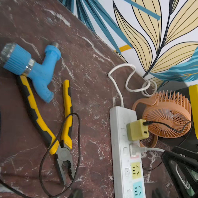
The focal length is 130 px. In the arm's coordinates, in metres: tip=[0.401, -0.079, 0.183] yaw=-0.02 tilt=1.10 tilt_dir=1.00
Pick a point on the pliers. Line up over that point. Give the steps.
Pliers: at (67, 127)
Spot straight below the gripper: (38, 184)
Offset right in the image ≈ 0.023 m
Offset up in the image ≈ 0.086 m
Image right, in the arm's axes = (cos(yaw), sin(yaw)) = (cos(-0.02), sin(-0.02)) = (1.000, -0.020)
Image up, in the arm's axes = (-sin(yaw), cos(yaw)) = (0.020, 1.000)
Move = offset right · image right + offset up · image up = 0.023 · (1.000, -0.020) + 0.086 · (0.020, 1.000) = (0.025, 0.086) m
New position = tip + move = (0.401, -0.079) + (0.025, 0.086) = (0.426, 0.007) m
Distance to move = √(0.025² + 0.086²) = 0.090 m
Lined up before moving (within 0.02 m)? 0.090 ≥ 0.02, so no
